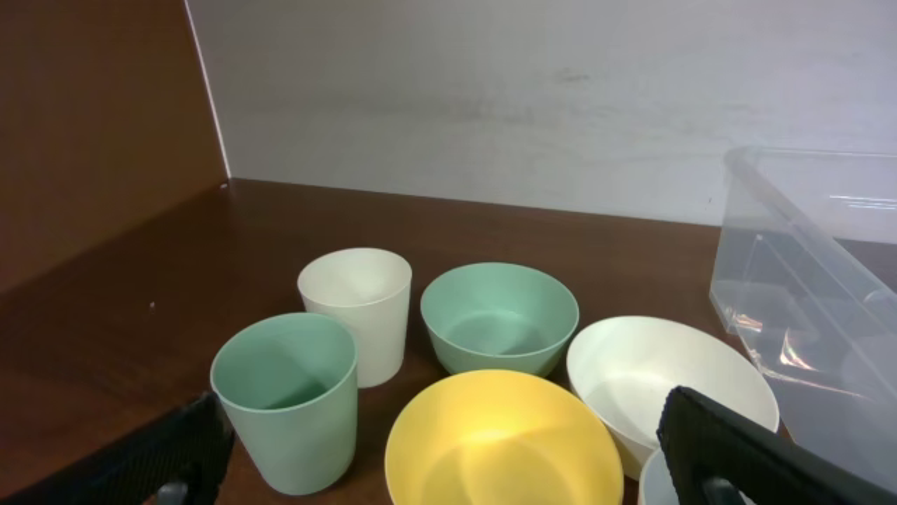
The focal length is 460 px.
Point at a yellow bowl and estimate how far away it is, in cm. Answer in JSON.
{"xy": [496, 442], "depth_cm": 28.7}
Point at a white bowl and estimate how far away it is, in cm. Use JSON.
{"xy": [637, 357], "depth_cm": 34.1}
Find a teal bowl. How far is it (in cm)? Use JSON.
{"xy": [499, 310], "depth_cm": 40.9}
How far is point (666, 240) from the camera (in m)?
0.541
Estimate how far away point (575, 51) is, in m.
0.528
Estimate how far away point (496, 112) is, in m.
0.584
